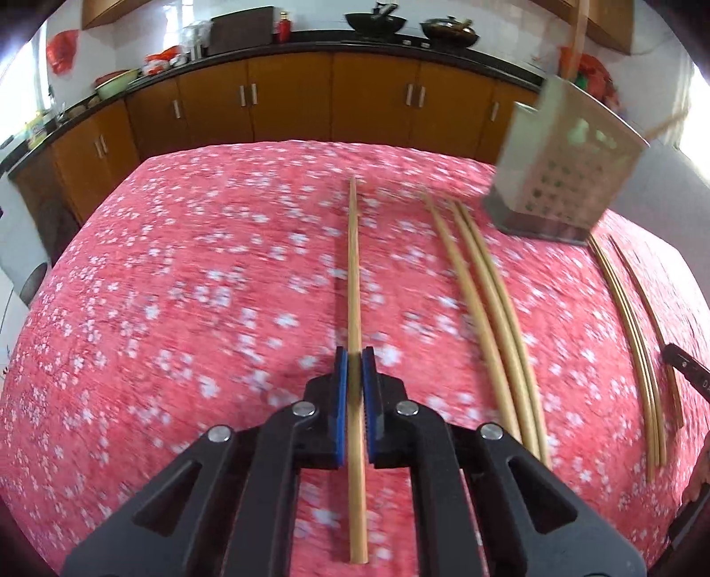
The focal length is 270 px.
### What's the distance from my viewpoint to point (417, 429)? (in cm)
The depth is 6.8 centimetres.

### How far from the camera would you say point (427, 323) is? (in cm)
Around 14.8 centimetres.

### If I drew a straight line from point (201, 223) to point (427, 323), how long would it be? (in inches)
Best guess: 7.3 inches.

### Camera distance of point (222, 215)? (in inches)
Close to 7.8 inches.

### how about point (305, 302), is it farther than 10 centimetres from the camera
Yep

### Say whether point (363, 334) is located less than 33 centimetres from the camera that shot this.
Yep

